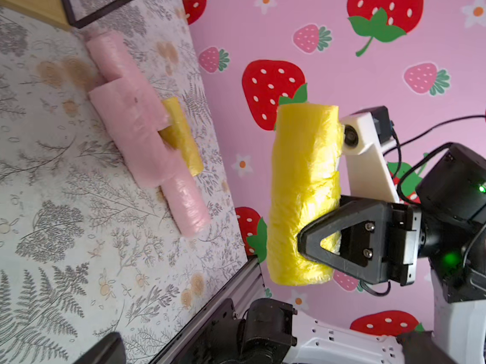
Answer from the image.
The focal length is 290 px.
Question: If the yellow roll at (307,128) and the pale pink roll at (187,204) traded places, would the yellow roll at (307,128) then be on the right or left of the pale pink roll at (187,204) in the photo?
Answer: left

Question: Taking horizontal pixel position as a number rising toward the right, does the yellow roll at (307,128) score lower than the pale pink roll at (187,204)?
Answer: no

Question: Considering only the pale pink roll at (187,204) and the yellow roll at (307,128), is the yellow roll at (307,128) in the background or the foreground?
Answer: the foreground

